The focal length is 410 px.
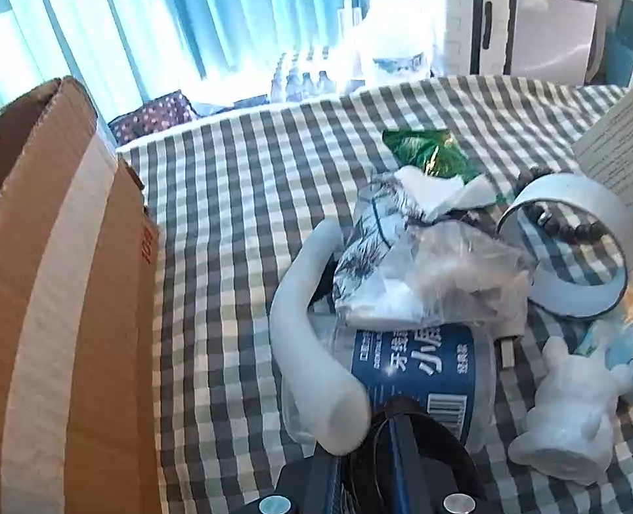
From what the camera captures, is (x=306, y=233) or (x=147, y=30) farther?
(x=147, y=30)

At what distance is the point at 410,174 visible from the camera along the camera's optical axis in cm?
22.5

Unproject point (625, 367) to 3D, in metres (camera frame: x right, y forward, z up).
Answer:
(0.159, 0.158, -0.051)

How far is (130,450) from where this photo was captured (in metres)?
0.15

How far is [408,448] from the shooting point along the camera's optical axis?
89 millimetres

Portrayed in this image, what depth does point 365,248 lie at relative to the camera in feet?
0.54

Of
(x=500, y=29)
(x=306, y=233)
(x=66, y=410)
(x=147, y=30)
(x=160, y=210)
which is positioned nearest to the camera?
(x=66, y=410)

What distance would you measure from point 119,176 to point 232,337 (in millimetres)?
123

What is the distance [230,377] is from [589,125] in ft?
1.22

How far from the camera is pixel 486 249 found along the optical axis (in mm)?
142

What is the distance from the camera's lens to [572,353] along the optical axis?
0.19 m

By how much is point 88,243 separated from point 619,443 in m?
0.29

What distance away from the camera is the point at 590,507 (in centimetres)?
13.5

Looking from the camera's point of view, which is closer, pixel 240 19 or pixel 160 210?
pixel 160 210

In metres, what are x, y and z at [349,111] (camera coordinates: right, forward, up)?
(0.026, 0.346, 0.132)

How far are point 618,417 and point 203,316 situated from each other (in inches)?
9.83

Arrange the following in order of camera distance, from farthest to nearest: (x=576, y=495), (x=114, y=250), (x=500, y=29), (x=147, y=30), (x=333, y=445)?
1. (x=147, y=30)
2. (x=500, y=29)
3. (x=114, y=250)
4. (x=576, y=495)
5. (x=333, y=445)

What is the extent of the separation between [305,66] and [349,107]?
1259mm

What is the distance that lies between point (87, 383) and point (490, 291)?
16.2 cm

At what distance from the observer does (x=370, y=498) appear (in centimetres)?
9.5

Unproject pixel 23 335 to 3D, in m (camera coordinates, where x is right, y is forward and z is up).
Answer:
(-0.101, 0.109, -0.021)

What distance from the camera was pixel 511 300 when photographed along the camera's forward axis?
14.3 centimetres

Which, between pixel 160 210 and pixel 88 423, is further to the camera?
pixel 160 210
